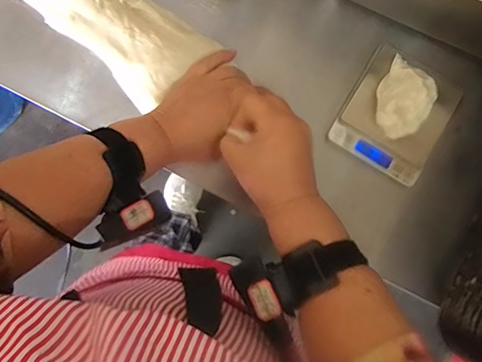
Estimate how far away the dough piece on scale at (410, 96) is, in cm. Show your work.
Opposite edges: (423, 70), (386, 136)
Physical size ≈ 7.8 cm
Size in the image = √((423 - 386)² + (136 - 70)²) = 76 px
Focal length ≈ 450 px
Depth = focal length · physical size / size in the image = 450 · 7.8 / 76 = 46.2 cm
